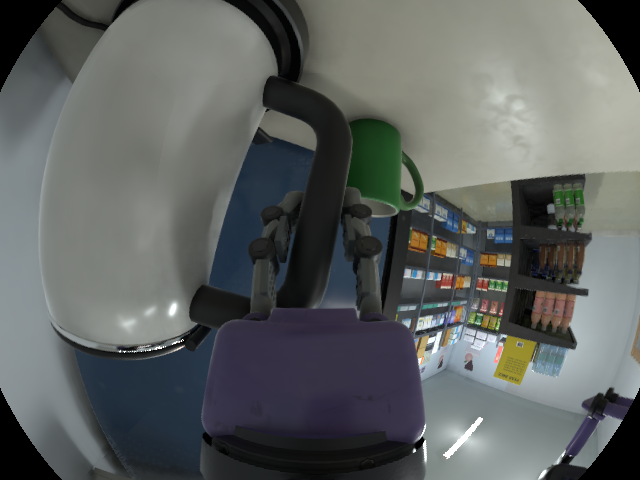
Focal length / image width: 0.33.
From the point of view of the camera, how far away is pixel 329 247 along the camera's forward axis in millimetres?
110

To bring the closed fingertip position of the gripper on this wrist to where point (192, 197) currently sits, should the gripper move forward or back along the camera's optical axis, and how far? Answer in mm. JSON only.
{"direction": "back", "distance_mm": 47}

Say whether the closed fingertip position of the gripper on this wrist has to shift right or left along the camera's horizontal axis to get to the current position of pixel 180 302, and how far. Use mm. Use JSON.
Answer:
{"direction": "left", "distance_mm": 68}

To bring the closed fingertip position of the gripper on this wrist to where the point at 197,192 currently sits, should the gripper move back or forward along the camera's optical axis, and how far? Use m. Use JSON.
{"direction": "back", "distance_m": 0.045}

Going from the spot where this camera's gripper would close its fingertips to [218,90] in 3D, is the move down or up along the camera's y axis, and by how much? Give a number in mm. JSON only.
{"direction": "up", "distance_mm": 52}

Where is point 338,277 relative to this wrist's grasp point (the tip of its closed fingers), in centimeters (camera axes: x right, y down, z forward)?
(3.2, 8.0, 22.1)

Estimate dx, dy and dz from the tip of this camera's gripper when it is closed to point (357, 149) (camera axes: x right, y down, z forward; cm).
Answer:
(3.9, -7.3, 6.9)

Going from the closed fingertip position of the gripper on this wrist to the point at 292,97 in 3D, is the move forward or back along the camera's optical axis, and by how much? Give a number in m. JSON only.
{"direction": "back", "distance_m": 0.021}

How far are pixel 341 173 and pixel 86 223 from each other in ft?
0.405

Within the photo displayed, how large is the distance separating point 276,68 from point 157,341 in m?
0.179

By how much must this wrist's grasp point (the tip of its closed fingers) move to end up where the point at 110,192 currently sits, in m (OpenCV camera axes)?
(-0.077, 0.000, -0.079)

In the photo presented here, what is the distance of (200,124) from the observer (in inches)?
2.89

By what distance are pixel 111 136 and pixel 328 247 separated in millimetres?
113

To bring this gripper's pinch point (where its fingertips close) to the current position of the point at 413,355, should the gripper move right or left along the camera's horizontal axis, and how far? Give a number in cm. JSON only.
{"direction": "right", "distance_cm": 2.7}

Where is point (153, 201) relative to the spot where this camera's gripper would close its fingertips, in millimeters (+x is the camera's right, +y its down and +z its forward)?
(-65, 3, -64)

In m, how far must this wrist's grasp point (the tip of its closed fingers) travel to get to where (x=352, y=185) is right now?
0.080

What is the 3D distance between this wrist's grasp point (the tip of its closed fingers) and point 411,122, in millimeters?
159

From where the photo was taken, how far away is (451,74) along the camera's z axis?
0.109 meters

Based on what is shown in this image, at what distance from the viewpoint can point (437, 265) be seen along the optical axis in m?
3.026

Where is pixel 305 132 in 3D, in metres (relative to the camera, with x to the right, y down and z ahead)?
(-0.019, -0.142, 0.255)
